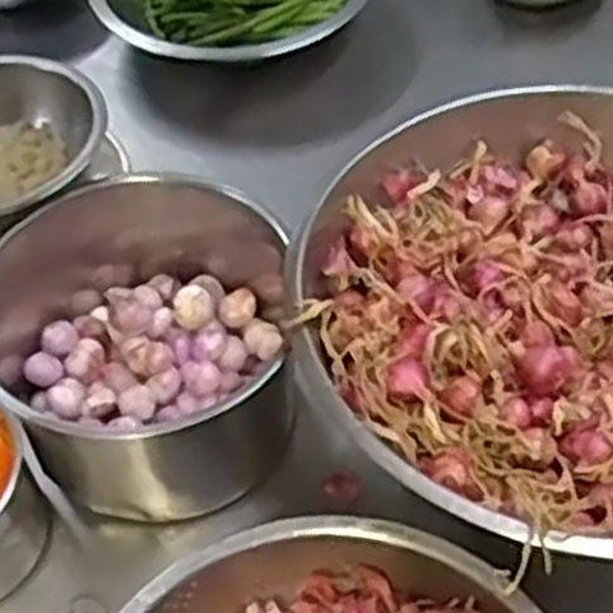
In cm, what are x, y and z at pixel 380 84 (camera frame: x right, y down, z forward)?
(6.9, -20.7, 94.8)

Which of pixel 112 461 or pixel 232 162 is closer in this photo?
pixel 112 461

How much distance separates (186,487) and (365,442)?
0.552 feet

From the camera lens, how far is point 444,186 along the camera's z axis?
66.8 centimetres

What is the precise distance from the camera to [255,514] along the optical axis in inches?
25.52

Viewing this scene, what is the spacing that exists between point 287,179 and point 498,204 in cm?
20.7

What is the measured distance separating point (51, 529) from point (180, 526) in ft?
0.276

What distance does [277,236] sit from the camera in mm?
616

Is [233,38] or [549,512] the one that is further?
[233,38]

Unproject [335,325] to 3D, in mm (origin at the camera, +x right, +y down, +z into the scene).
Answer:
(17, 11, 578)

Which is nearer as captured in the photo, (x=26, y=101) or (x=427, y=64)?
(x=26, y=101)

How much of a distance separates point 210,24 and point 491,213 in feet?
1.215

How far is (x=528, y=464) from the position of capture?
1.675 feet

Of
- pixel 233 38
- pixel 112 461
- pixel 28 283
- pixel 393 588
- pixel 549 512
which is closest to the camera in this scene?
pixel 549 512

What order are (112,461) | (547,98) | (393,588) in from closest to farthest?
(393,588) → (112,461) → (547,98)

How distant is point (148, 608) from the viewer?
511mm

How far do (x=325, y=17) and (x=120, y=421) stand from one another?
1.483ft

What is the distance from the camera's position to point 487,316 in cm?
57.7

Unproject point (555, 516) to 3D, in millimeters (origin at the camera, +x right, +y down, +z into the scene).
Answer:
(116, 98, 472)

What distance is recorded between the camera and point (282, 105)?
0.964 m

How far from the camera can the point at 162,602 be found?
0.518 metres

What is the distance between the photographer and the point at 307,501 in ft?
2.162

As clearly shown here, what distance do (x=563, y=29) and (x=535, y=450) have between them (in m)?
0.570
